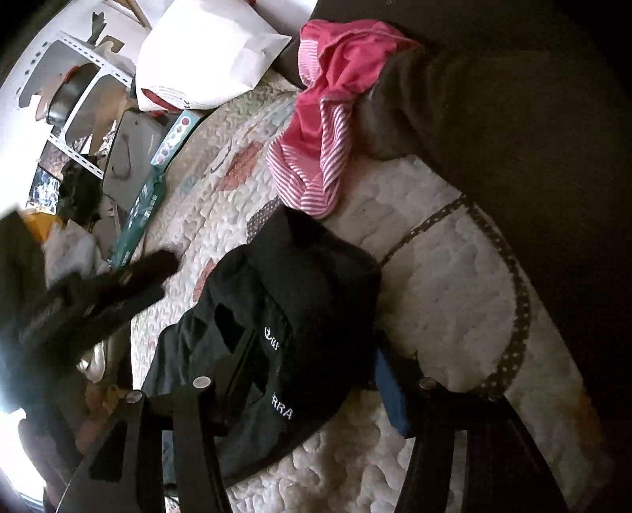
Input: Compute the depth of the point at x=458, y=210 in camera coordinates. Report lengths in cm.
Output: That's 12.2cm.
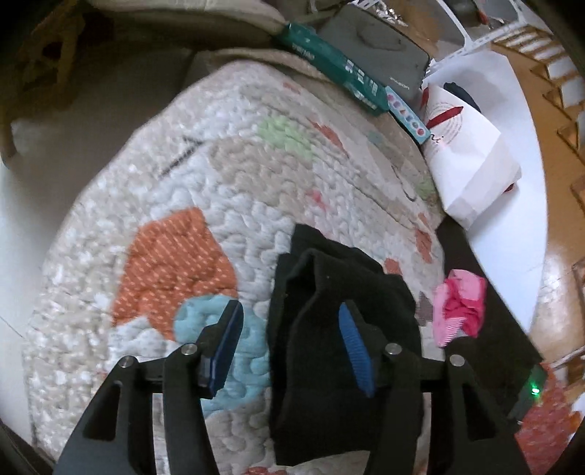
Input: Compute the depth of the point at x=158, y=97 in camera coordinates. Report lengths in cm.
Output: That's 54.2cm.
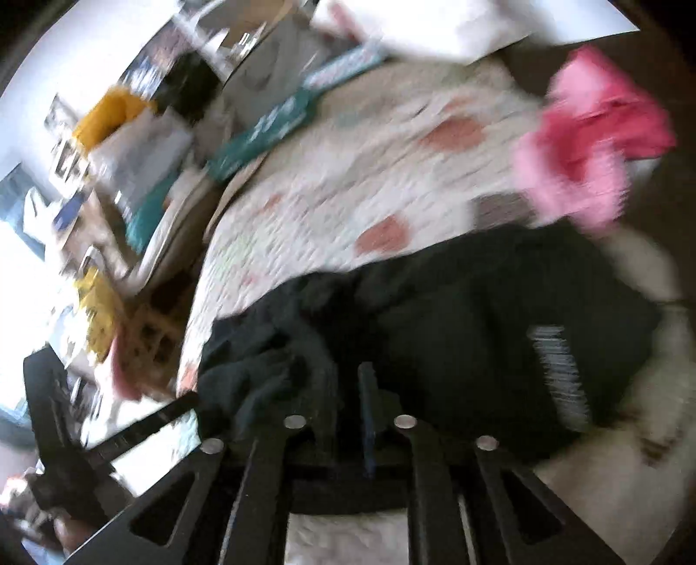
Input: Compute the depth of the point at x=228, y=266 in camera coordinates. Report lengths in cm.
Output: That's 39.7cm.
